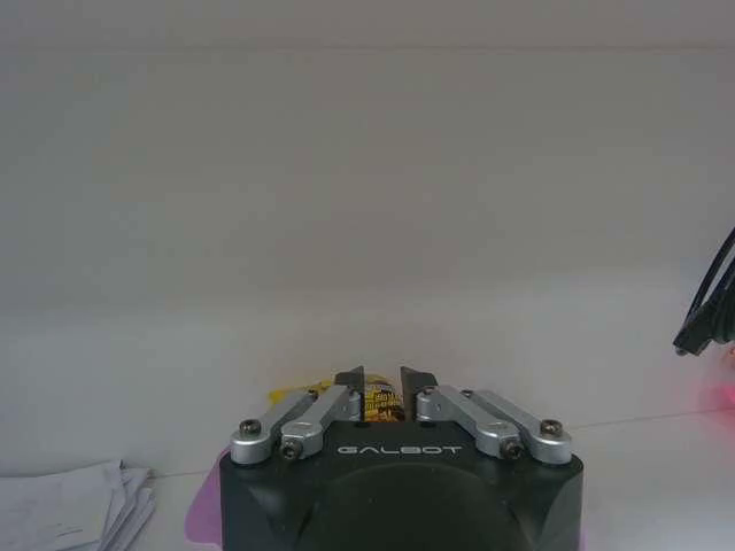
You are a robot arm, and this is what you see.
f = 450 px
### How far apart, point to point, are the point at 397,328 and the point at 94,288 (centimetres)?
approximately 25.7cm

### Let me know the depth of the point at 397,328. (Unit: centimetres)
approximately 41.0cm

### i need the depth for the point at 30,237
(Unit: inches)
approximately 13.7in

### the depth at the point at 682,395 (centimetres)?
approximately 46.7cm

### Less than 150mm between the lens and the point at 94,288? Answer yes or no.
no

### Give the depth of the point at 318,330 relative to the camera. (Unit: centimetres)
approximately 40.3cm

